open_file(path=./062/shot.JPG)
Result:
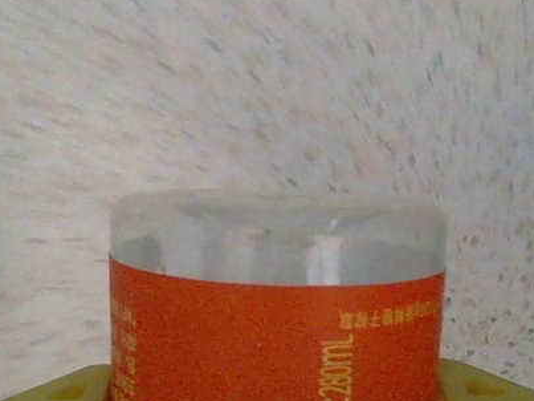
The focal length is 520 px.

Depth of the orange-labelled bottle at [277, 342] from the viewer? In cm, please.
about 6.3 cm
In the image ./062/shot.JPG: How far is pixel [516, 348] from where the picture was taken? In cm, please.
about 18.8 cm
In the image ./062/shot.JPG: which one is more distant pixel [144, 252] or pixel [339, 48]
pixel [339, 48]
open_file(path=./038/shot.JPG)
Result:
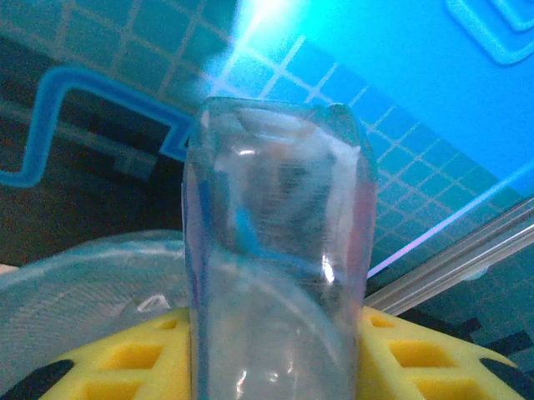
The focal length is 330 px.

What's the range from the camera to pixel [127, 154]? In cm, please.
about 30.6 cm
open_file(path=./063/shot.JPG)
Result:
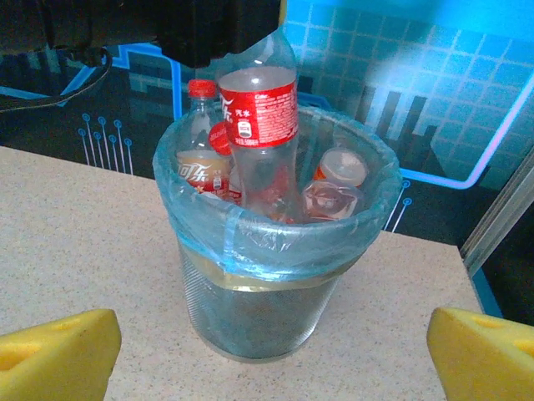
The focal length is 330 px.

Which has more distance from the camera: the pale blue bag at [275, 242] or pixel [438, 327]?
the pale blue bag at [275, 242]
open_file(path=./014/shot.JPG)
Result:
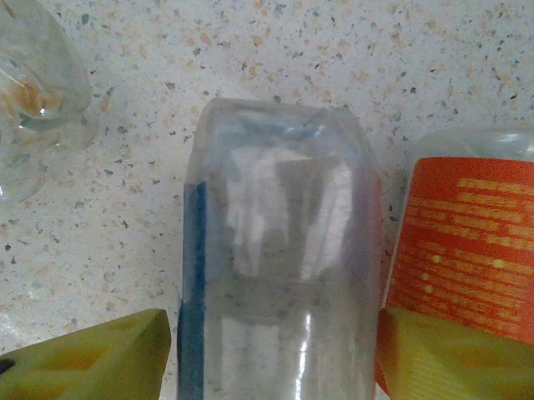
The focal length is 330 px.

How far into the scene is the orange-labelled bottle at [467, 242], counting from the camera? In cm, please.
about 8.0 cm
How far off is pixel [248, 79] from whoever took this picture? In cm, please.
about 12.2 cm
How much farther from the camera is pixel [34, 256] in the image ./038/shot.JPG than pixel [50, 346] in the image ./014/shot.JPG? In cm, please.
32.3 cm
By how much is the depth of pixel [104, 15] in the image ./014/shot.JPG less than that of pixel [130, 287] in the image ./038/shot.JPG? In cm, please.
8.2 cm
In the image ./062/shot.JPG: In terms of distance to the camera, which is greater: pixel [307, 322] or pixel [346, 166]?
pixel [346, 166]
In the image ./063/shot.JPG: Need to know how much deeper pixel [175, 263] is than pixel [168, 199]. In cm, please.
about 26.9 cm
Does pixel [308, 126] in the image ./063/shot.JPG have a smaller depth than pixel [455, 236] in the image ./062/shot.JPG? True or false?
false
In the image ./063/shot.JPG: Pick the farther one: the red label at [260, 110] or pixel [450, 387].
the red label at [260, 110]
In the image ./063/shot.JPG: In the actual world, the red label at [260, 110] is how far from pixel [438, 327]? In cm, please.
about 18.8 cm
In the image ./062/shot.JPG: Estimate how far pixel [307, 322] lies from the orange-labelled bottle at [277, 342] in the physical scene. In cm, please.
about 0.4 cm
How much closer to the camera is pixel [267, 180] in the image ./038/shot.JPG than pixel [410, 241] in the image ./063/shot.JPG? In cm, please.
63.5 cm
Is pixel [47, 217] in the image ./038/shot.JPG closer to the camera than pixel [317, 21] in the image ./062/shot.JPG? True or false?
false
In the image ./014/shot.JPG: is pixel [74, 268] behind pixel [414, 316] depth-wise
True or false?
true
